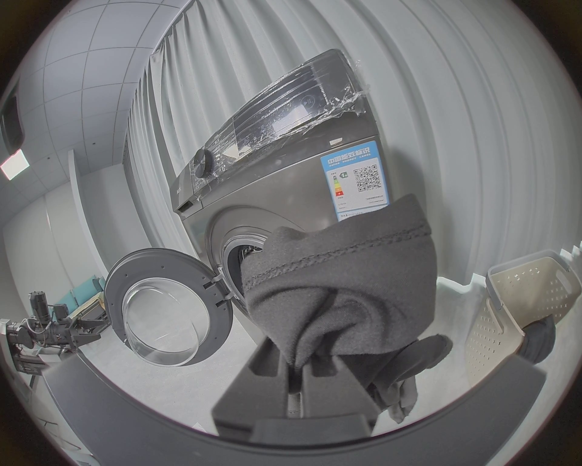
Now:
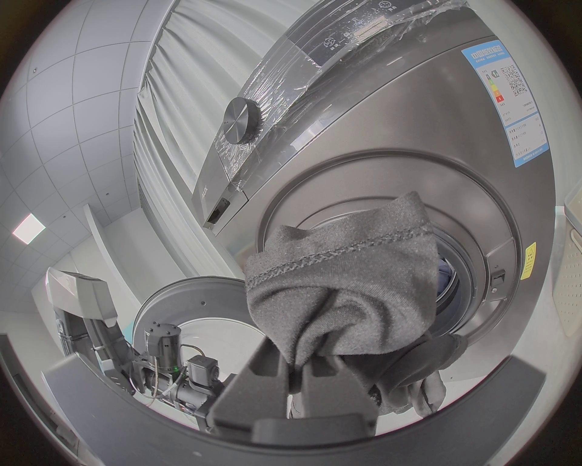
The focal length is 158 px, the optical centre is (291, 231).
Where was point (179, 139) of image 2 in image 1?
[175, 116]
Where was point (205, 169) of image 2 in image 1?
[182, 176]
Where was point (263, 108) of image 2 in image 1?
[215, 161]
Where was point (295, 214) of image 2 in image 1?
[227, 225]
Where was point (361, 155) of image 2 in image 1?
[255, 206]
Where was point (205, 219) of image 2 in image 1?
[177, 208]
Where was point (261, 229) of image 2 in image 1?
[209, 227]
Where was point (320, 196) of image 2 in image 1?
[239, 219]
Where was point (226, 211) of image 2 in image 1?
[190, 208]
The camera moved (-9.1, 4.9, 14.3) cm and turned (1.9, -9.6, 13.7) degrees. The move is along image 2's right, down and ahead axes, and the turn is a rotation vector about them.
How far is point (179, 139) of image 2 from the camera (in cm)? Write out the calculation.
In image 1: (175, 116)
Lens distortion: too large to triangulate
Depth by eye ≈ 98.9 cm
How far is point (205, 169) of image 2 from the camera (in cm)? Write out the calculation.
In image 1: (182, 176)
Lens distortion: too large to triangulate
Depth by eye ≈ 27.0 cm
